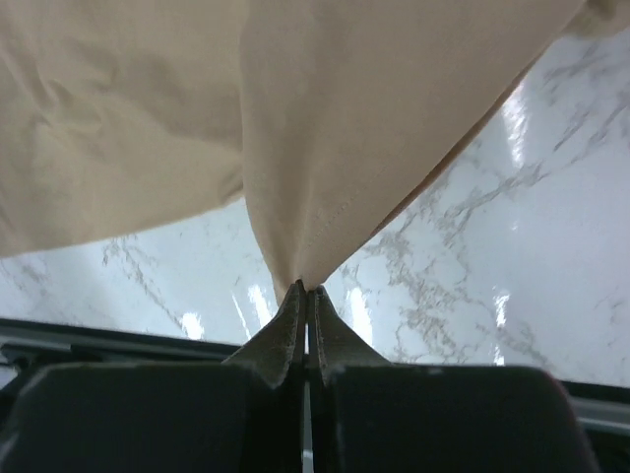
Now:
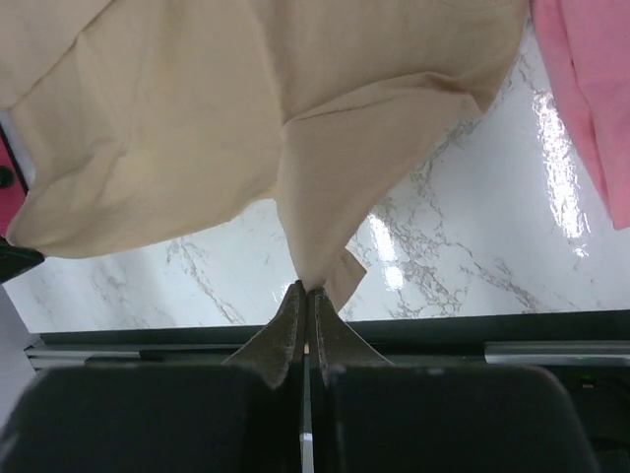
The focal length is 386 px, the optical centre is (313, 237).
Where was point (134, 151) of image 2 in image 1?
[49, 124]
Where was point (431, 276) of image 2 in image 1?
[439, 328]
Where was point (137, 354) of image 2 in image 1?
[67, 348]
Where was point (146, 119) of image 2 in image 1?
[65, 84]
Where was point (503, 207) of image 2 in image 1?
[546, 274]
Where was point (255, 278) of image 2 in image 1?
[220, 297]
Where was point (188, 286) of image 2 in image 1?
[132, 292]
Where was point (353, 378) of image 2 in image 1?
on the gripper
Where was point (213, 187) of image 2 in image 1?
[167, 190]
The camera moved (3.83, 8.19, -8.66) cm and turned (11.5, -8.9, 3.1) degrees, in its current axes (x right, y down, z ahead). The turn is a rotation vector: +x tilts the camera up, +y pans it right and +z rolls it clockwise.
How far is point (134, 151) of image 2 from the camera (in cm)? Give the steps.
Match in image 1: (49, 124)
Lens distortion: small
Without the rotation = (49, 124) rotated by (-11.5, 8.9, -3.1) degrees = (133, 222)
Shift in y = 222 - 151 = 71 px
Pixels from centre = 222 - 237 = -15 px
Depth = (focal length * move down - pixels from centre * move ahead) / shift = (386 * 8.19 - (-15) * (-8.66)) / 71 = (3161.34 - 129.9) / 71 = 3031.44 / 71 = 42.7 cm
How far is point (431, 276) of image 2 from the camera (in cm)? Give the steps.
Match in image 1: (439, 328)
Lens distortion: small
Without the rotation = (439, 328) rotated by (-11.5, 8.9, -3.1) degrees = (530, 415)
Shift in y = 415 - 276 = 139 px
Pixels from centre = 415 - 237 = 178 px
Depth = (focal length * move down - pixels from centre * move ahead) / shift = (386 * 8.19 - 178 * (-8.66)) / 139 = (3161.34 - (-1541.48)) / 139 = 4702.82 / 139 = 33.8 cm
